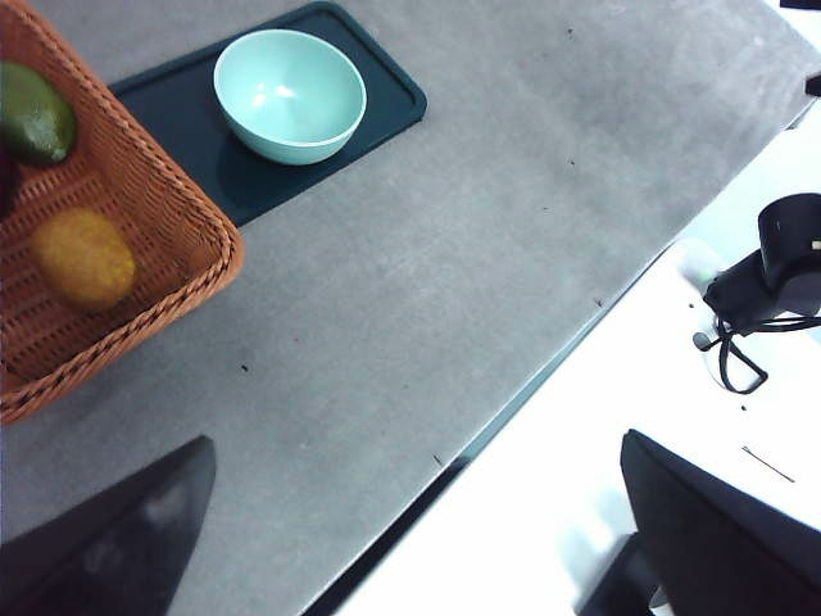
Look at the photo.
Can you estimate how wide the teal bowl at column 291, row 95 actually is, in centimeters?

About 12.2 cm, judging by the image.

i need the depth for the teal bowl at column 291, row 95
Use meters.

Its depth is about 0.532 m.

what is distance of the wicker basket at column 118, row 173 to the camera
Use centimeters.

Somewhere near 43.3 cm.

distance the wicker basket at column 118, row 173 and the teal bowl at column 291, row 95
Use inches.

The distance is about 6.8 in.

